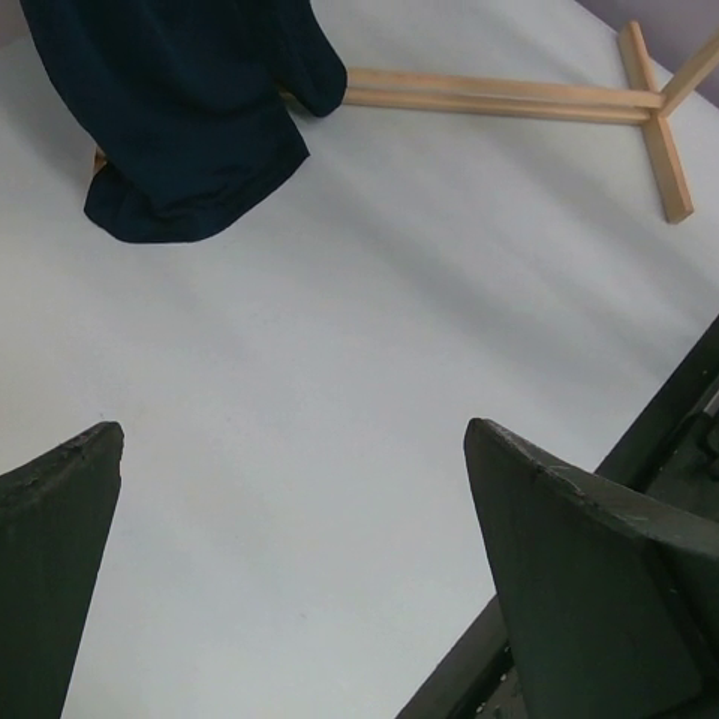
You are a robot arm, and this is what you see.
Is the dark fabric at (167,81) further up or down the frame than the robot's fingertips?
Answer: The dark fabric at (167,81) is further up in the frame.
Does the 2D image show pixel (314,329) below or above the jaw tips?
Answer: Pixel (314,329) appears above the jaw tips in the 2D image.
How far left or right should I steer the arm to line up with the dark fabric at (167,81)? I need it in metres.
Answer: 0.097 m to the left or so.
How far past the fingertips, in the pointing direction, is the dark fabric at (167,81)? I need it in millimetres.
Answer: Close to 361 mm.
